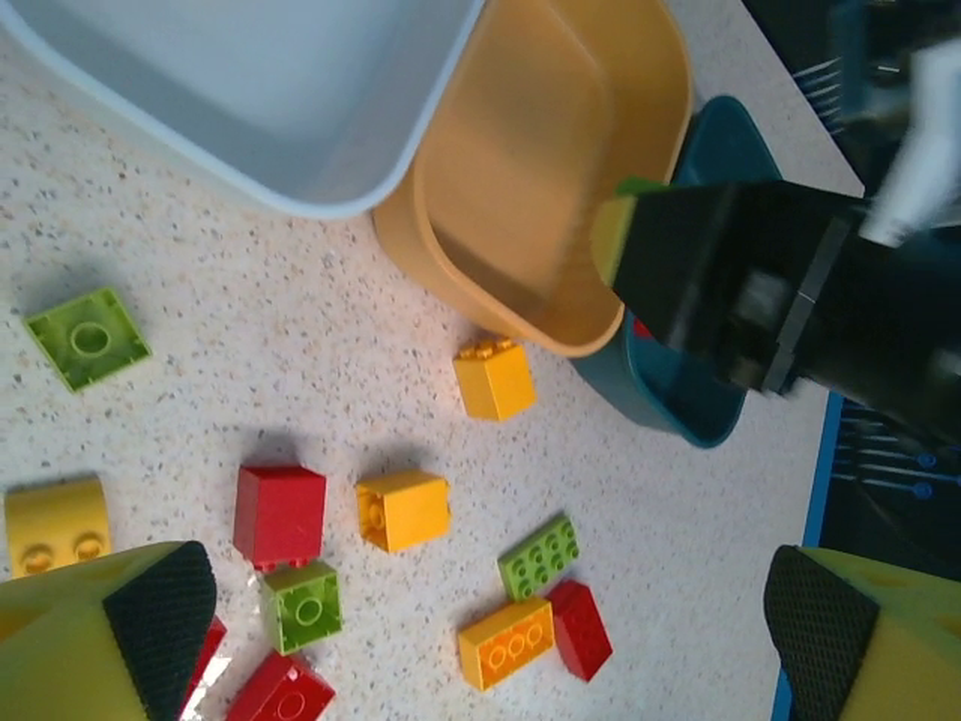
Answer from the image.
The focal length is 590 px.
**Question:** In standard image pixel coordinates, would the check x(the light green lego brick seen at (298, 597)) > x(the small green lego seen at (87, 337)) pass?
**Answer:** yes

**Question:** Scanning sideways across the image, starting from which edge, right or left, would the light green lego brick seen at (298, 597) turn up sooner?
**Answer:** left

**Question:** If a spotlight crossed the photo starting at the left edge, would it light the small green lego seen at (87, 337) before or after lighting the centre?
**Answer:** before

**Question:** When rendering a z-buffer whose values increase with distance from the camera, which has the larger value, the yellow lego seen at (515, 634) or the small green lego seen at (87, 337)?
**Answer:** the yellow lego

